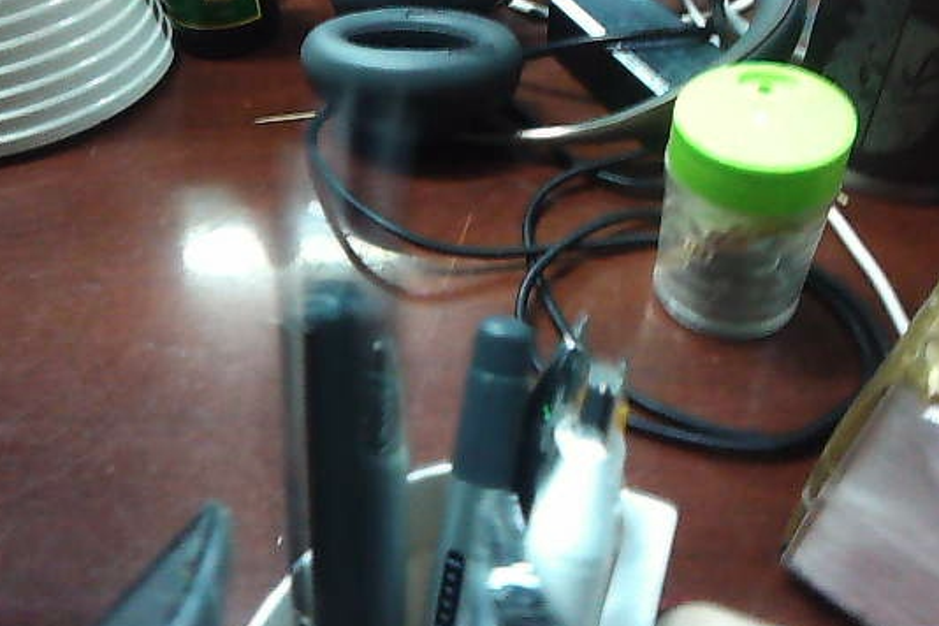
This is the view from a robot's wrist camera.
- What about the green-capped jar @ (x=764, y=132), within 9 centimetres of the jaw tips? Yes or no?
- no
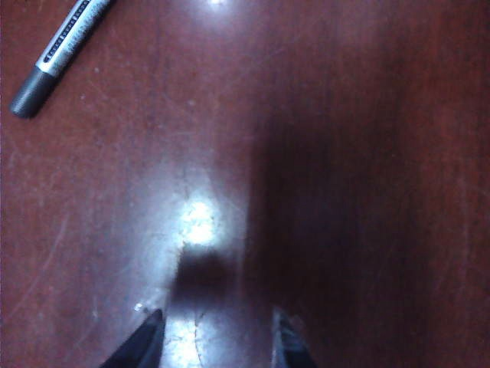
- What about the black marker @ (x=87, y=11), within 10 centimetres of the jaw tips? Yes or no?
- no
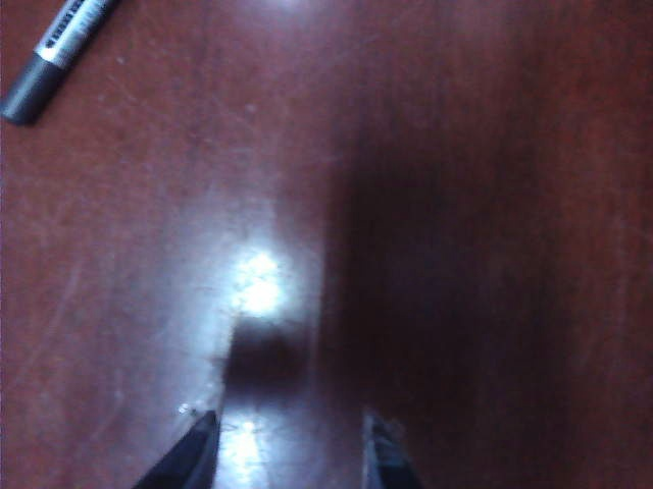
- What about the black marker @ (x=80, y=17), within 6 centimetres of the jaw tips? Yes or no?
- no
